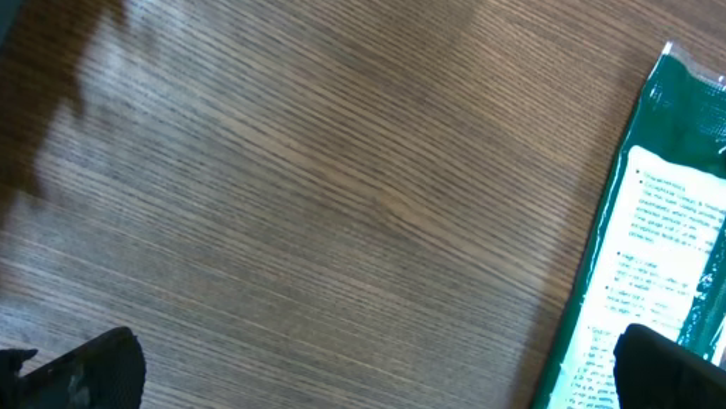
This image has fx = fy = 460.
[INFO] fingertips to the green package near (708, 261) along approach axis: 9.7 centimeters
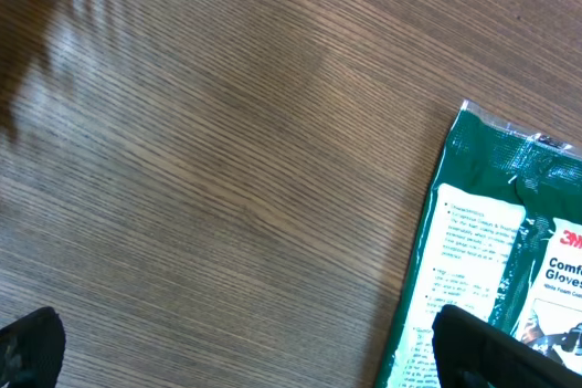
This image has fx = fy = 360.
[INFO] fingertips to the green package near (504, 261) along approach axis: 9.7 centimeters
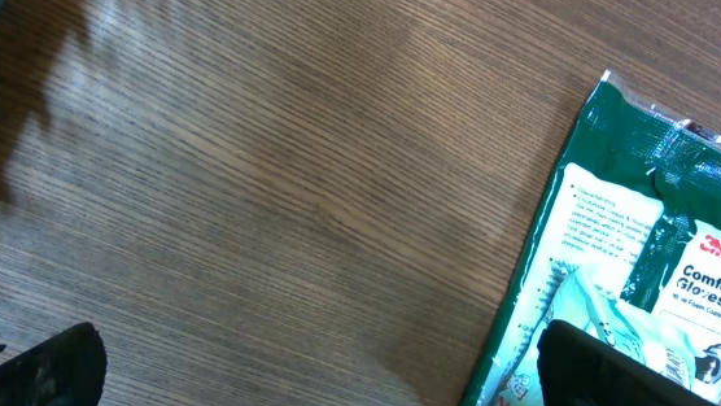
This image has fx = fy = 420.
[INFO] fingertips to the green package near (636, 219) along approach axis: 10.7 centimeters
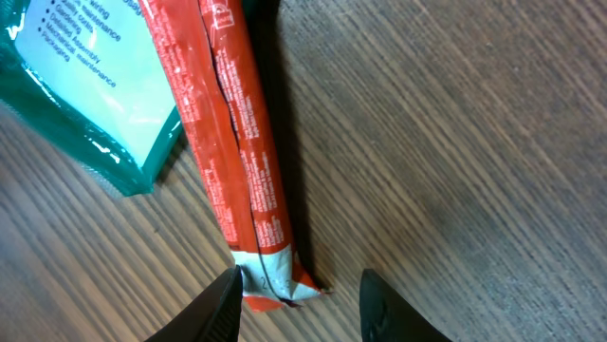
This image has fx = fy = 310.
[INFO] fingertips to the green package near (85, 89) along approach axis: 3.4 centimeters
